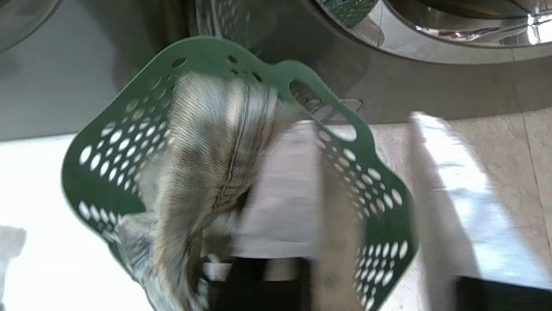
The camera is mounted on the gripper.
Which is further into the scene, point (x=511, y=7) or the laundry basket @ (x=107, y=176)?
laundry basket @ (x=107, y=176)
depth of point (x=76, y=174)
Measure in cm. Number only.
55.3
Is point (x=61, y=270) less than 40 cm away from where the picture was taken?
No.
How distant is point (x=325, y=115) from the laundry basket @ (x=107, y=176) in cm? Number only.
29.0
How far away does point (x=325, y=115) sit from the point where this was shot in cm? Number only.
57.2
Estimate the true distance between point (x=61, y=270) and point (x=76, y=174). Measure in cm. Number only.
32.4
Estimate the camera's range to point (x=156, y=57). Measure in cm. Number only.
57.8
